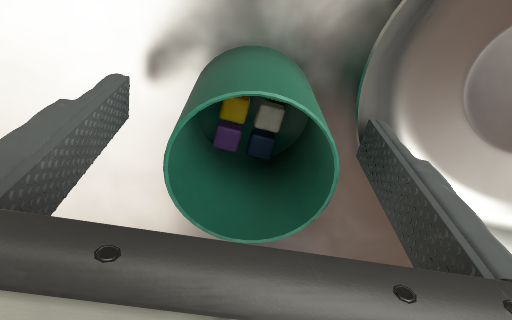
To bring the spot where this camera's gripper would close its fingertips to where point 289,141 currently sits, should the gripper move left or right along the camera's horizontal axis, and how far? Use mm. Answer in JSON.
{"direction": "right", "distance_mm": 26}

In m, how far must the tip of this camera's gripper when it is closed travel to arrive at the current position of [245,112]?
0.02

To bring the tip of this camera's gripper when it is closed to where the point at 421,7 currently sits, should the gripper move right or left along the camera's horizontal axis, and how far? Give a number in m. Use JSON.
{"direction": "right", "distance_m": 0.086}

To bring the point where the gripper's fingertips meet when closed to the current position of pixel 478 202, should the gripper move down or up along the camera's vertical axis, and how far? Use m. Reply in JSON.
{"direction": "down", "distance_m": 0.051}

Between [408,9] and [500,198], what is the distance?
14.5 cm

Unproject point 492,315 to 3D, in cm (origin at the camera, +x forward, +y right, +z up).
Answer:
(7.5, 4.7, -3.1)

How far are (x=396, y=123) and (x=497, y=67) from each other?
0.06 metres

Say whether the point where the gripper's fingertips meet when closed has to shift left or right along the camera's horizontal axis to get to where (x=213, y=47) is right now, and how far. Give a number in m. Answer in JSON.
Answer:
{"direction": "left", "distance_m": 0.021}

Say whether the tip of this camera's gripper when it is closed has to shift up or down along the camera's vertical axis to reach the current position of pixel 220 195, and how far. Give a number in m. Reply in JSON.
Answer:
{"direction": "down", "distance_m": 0.042}

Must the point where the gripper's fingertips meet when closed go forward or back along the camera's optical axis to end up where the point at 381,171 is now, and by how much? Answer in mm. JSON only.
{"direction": "back", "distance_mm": 27}

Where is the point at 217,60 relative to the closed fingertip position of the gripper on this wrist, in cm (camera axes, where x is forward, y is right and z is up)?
(0.3, -1.8, 3.3)

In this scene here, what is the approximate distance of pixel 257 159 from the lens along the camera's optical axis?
252 millimetres

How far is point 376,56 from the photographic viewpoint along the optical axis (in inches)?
7.47

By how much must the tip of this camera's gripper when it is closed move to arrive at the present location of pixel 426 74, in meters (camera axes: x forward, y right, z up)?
(0.015, 0.104, 0.028)

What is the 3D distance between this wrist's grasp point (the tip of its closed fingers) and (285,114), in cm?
3.8

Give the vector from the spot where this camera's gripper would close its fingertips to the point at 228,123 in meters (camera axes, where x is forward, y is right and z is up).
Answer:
(0.029, -0.013, 0.000)

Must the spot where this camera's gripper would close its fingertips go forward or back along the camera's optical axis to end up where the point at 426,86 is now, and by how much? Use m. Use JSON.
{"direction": "forward", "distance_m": 0.020}

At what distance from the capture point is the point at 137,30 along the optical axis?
21.6 centimetres

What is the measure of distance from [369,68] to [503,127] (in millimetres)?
103

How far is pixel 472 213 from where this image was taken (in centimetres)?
13.3
